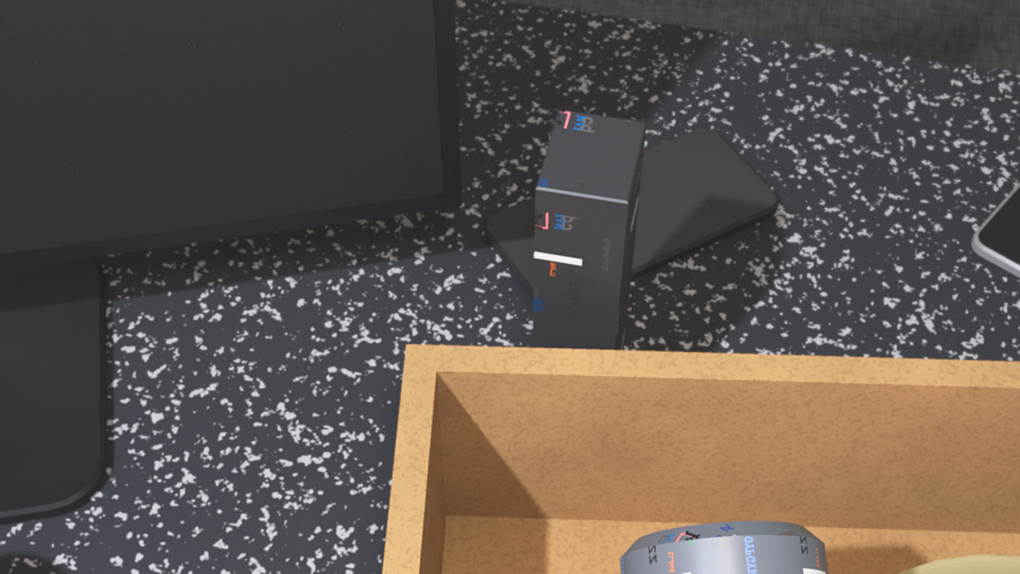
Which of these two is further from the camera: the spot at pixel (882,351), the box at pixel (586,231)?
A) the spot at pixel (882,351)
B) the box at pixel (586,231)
A)
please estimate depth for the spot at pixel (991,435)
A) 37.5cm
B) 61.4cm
B)
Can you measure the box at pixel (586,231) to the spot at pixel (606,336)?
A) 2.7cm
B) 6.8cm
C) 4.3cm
B)
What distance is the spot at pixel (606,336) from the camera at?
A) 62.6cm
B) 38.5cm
A)
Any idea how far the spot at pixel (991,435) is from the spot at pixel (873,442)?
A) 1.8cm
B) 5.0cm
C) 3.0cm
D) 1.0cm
B)
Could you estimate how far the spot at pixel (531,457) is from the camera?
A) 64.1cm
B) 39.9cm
A)
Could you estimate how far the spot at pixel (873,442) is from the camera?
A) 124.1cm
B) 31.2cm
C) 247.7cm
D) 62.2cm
D)
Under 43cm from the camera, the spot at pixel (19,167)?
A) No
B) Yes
A)
